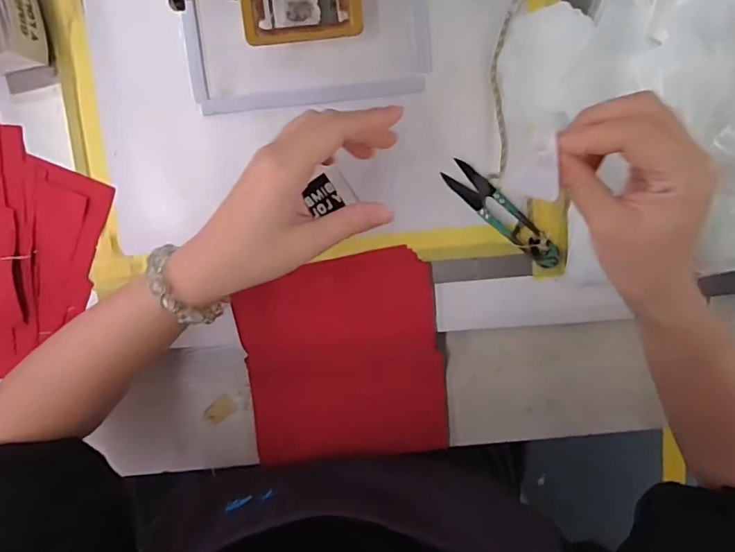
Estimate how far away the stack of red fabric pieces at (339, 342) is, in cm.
40.0
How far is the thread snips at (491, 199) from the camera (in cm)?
37.1
